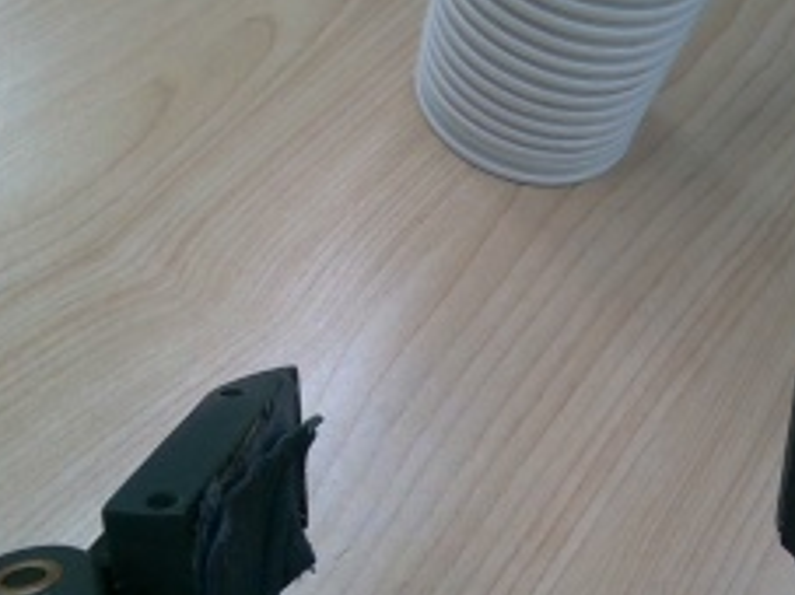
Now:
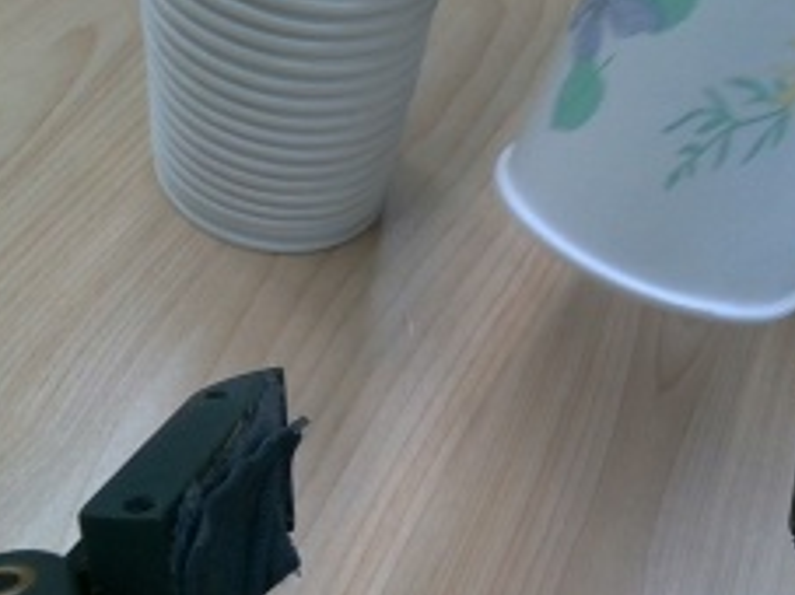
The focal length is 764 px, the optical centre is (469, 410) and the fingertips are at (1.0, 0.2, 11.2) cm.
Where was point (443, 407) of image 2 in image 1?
[668, 355]
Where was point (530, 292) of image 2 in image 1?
[766, 253]
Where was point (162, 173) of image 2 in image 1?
[422, 95]
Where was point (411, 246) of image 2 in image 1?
[651, 192]
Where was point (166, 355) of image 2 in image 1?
[412, 265]
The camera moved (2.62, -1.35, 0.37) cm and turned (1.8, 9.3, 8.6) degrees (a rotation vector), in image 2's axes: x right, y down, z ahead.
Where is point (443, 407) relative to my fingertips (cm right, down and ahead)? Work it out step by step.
In image 1: (668, 355)
Lens distortion: small
With the camera's turn undone = (668, 355) rotated by (-1.8, -9.3, -8.6) degrees = (532, 361)
Shift in x = 532 - 443 = 89 px
Pixels from centre = 532 - 469 = 63 px
Depth = (focal length * move right - pixels from centre * move ahead) / shift = (764 * 2.62 - 63 * 0.37) / 89 = (2001.68 - 23.31) / 89 = 1978.37 / 89 = 22.2 cm
Right of the camera = (x - centre x) * depth / focal length = (443 - 469) * 22.2 / 764 = -0.8 cm
Down from the camera = (y - centre y) * depth / focal length = (407 - 410) * 22.2 / 764 = -0.1 cm
Offset = (right, down, depth) - fingertips = (-0.8, -0.1, 22.2) - (1.0, 0.2, 11.2) = (-1.8, -0.3, 11.0) cm
Between the fingers? no
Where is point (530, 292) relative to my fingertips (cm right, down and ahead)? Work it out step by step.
In image 1: (766, 253)
Lens distortion: small
With the camera's turn undone = (766, 253) rotated by (-1.8, -9.3, -8.6) degrees = (606, 253)
Shift in x = 606 - 530 = 76 px
Pixels from centre = 606 - 469 = 137 px
Depth = (focal length * move right - pixels from centre * move ahead) / shift = (764 * 2.62 - 137 * 0.37) / 76 = (2001.68 - 50.69) / 76 = 1950.99 / 76 = 25.7 cm
Right of the camera = (x - centre x) * depth / focal length = (530 - 469) * 25.7 / 764 = 2.1 cm
Down from the camera = (y - centre y) * depth / focal length = (292 - 410) * 25.7 / 764 = -4.0 cm
Offset = (right, down, depth) - fingertips = (2.1, -4.0, 25.7) - (1.0, 0.2, 11.2) = (1.1, -4.2, 14.5) cm
Between the fingers? no
